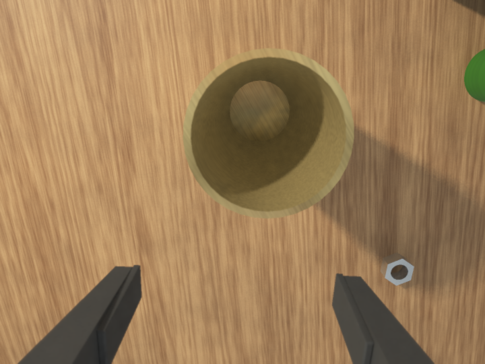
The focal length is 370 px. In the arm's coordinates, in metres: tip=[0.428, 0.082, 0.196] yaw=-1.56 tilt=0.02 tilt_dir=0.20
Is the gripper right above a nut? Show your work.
Nut: pixel (401, 274)
Where the gripper would land: (242, 179)
Error right in the image ≈ 0.122 m
Error up in the image ≈ -0.067 m
Image right, in the arm's axes = (cos(yaw), sin(yaw)) = (cos(-1.56), sin(-1.56)) = (0.011, -1.000)
Image up, in the arm's axes = (-sin(yaw), cos(yaw)) = (1.000, 0.011)
Move = error right * image right + error up * image up = 0.122 * (0.011, -1.000) + (-0.067) * (1.000, 0.011) = (-0.066, -0.123) m
Goal = tip + move = (0.428, 0.082) + (-0.066, -0.123) = (0.362, -0.041) m
Length of the move = sqrt((-0.066)^2 + (-0.123)^2) = 0.140 m
Lined up (within 0.02 m)? 0.140 >= 0.02, so no
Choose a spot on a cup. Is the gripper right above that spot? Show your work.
Cup: pixel (268, 133)
Where the gripper would land: (242, 179)
Error right in the image ≈ 0.016 m
Error up in the image ≈ 0.034 m
Image right, in the arm's axes = (cos(yaw), sin(yaw)) = (cos(-1.56), sin(-1.56)) = (0.011, -1.000)
Image up, in the arm's axes = (-sin(yaw), cos(yaw)) = (1.000, 0.011)
Move = error right * image right + error up * image up = 0.016 * (0.011, -1.000) + 0.034 * (1.000, 0.011) = (0.034, -0.016) m
Goal = tip + move = (0.428, 0.082) + (0.034, -0.016) = (0.462, 0.066) m
Length of the move = sqrt(0.034^2 + (-0.016)^2) = 0.038 m
Lined up (within 0.02 m)? 0.038 >= 0.02, so no
